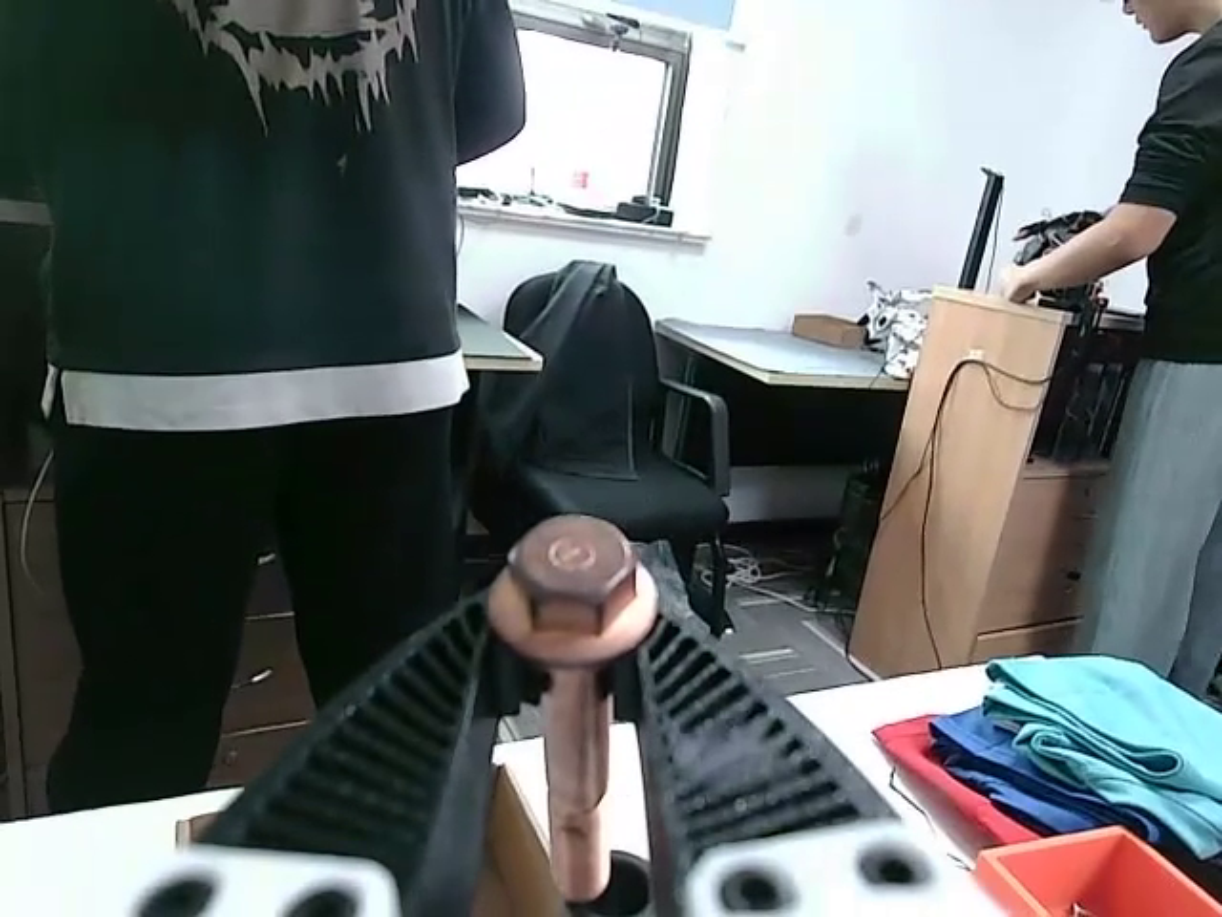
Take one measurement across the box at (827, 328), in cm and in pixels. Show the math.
Physical size ≈ 19.2 cm
Opposite edges: (793, 320), (863, 338)
Size in pixels = √((863 − 793)² + (338 − 320)²) = 72 px
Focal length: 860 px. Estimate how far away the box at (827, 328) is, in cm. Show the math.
Distance from the camera = focal length × physical size / size in pixels = 860 × 19.2 / 72 = 229.3 cm
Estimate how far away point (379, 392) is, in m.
0.825
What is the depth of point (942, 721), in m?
0.572
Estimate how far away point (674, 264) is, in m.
2.102
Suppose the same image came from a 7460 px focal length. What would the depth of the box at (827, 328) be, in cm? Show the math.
Distance from the camera = focal length × physical size / size in pixels = 7460 × 19.2 / 72 = 1989.3 cm
